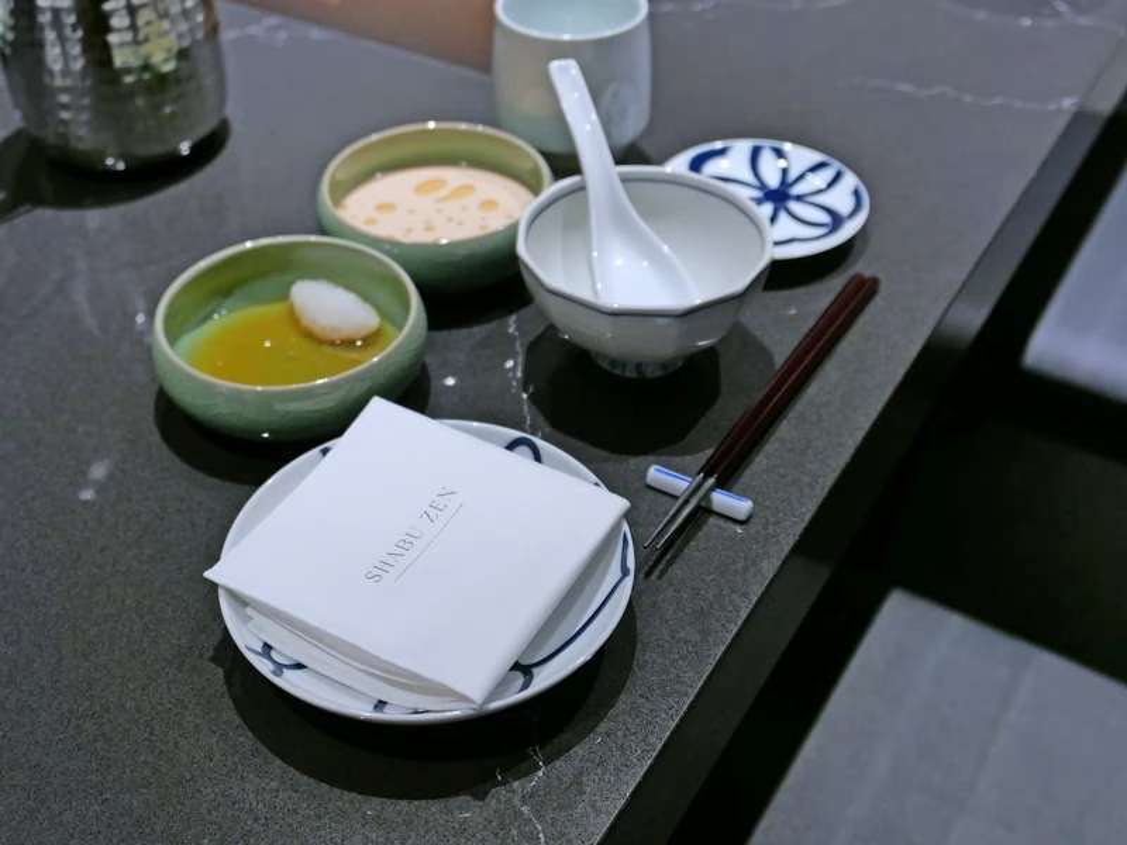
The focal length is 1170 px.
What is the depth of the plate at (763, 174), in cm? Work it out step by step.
Opposite edges: (665, 164), (869, 211)
Real size: about 11.8 cm
Size in the image = sqrt((869 - 665)^2 + (211 - 164)^2) = 209 px
Depth = focal length * real size / size in the image = 1170 * 11.8 / 209 = 66.1 cm
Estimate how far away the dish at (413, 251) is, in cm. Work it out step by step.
Opposite edges: (318, 183), (550, 183)
Real size: about 12.5 cm
Size in the image = 550 - 318 = 232 px
Depth = focal length * real size / size in the image = 1170 * 12.5 / 232 = 63.0 cm
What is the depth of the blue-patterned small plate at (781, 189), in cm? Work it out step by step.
Opposite edges: (665, 164), (869, 211)
Real size: about 11.8 cm
Size in the image = sqrt((869 - 665)^2 + (211 - 164)^2) = 209 px
Depth = focal length * real size / size in the image = 1170 * 11.8 / 209 = 66.1 cm
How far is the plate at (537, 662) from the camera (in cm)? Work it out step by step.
Opposite edges: (217, 590), (631, 587)
Real size: about 16.0 cm
Size in the image = sqrt((631 - 217)^2 + (590 - 587)^2) = 414 px
Depth = focal length * real size / size in the image = 1170 * 16.0 / 414 = 45.2 cm
